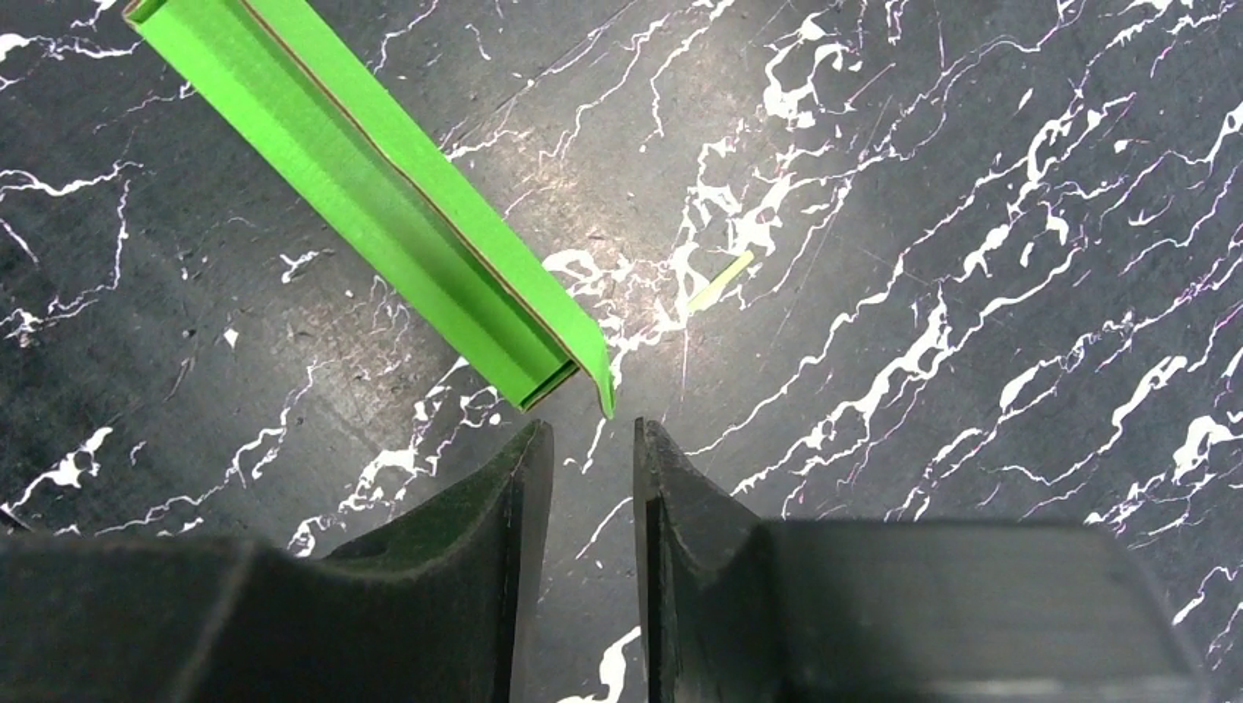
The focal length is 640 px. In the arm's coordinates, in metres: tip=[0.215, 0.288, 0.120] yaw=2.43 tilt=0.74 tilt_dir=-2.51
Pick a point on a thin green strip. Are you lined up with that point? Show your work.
Thin green strip: pixel (257, 51)
Going straight down, the gripper lands at: (545, 361)
Gap right in the image ~ -0.071 m
Gap up in the image ~ 0.087 m
Image right, in the arm's axes = (cos(yaw), sin(yaw)) = (cos(2.43), sin(2.43)) = (-0.757, 0.653)
Image up, in the arm's axes = (-sin(yaw), cos(yaw)) = (-0.653, -0.757)
Move = gap right * image right + gap up * image up = -0.071 * (-0.757, 0.653) + 0.087 * (-0.653, -0.757) = (-0.003, -0.112) m
New position = tip + move = (0.215, 0.288) + (-0.003, -0.112) = (0.212, 0.176) m
Length of the move = sqrt((-0.003)**2 + (-0.112)**2) = 0.112 m
Lined up (within 0.02 m)? 0.112 >= 0.02, so no
